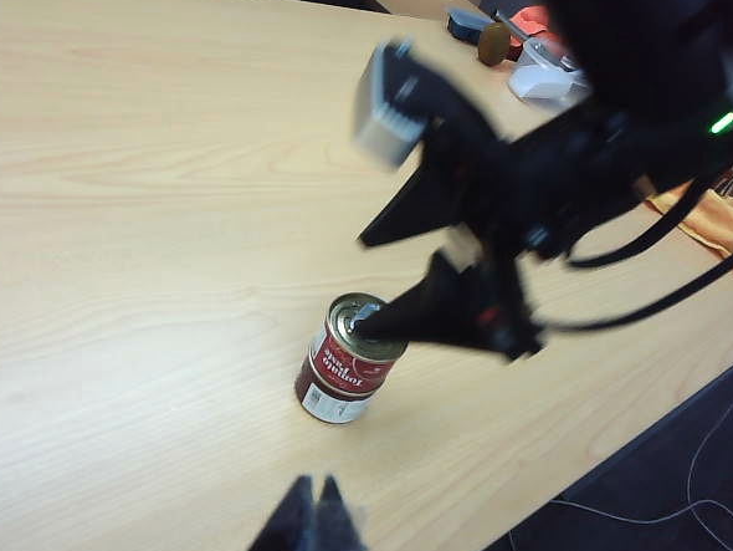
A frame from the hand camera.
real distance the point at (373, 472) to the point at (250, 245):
0.215 meters
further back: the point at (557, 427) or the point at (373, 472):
the point at (557, 427)
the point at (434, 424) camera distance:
0.412 meters
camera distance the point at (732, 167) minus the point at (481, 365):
-0.236 meters
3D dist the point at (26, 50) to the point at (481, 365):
0.536 meters
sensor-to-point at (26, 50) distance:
0.564 meters
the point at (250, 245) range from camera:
0.477 meters
